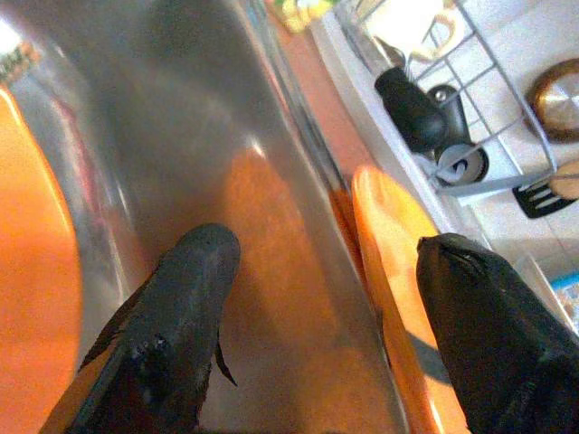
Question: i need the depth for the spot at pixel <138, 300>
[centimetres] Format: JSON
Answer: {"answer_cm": 6.6}

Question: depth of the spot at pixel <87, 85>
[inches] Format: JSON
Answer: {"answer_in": 9.9}

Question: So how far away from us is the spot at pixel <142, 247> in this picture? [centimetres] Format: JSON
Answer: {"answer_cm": 24.6}

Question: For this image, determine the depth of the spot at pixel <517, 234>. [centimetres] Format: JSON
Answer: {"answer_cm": 69.7}

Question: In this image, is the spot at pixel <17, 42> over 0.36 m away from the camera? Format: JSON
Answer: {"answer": false}

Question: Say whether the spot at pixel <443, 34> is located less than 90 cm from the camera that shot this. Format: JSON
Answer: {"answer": true}

